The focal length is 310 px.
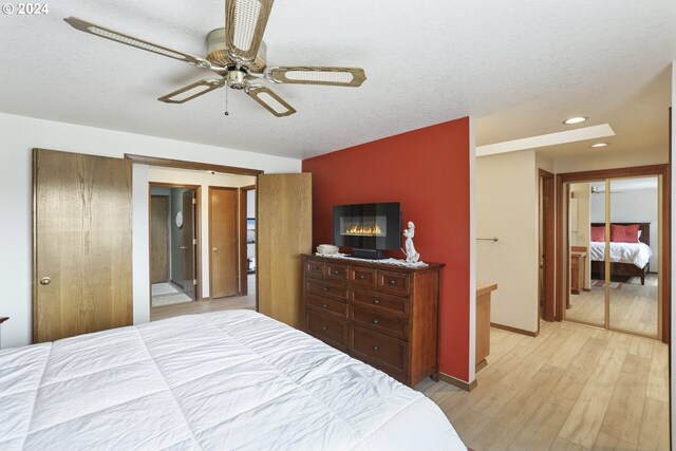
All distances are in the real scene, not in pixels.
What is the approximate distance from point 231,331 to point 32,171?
93.1 inches

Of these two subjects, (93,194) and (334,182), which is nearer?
(93,194)

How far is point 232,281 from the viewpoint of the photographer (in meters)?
5.89

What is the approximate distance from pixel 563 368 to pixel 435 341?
135 centimetres

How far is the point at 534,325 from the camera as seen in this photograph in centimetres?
380

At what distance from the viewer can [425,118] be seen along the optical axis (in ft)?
8.99

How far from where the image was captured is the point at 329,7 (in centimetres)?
131

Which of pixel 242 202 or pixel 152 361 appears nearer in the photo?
pixel 152 361

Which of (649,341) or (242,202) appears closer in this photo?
(649,341)

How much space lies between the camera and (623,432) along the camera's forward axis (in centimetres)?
212

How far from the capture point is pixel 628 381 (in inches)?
109

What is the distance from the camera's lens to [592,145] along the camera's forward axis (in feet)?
11.7

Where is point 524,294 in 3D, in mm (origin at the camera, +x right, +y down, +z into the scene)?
(2300, 847, 3863)

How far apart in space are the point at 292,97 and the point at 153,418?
201cm

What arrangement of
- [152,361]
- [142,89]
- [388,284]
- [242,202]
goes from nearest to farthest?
1. [152,361]
2. [142,89]
3. [388,284]
4. [242,202]

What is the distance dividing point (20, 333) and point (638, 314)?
270 inches

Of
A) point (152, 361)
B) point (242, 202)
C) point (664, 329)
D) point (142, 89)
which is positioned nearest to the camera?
point (152, 361)

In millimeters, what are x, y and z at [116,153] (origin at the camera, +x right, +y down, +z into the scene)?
(-2188, -710, 3096)

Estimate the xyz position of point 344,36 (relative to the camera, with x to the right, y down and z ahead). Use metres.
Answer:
(0.03, -0.91, 1.51)

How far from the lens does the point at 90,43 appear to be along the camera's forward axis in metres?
1.57

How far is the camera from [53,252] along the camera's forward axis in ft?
8.79

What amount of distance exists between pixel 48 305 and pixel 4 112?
5.35 ft

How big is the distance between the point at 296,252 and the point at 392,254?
130 centimetres
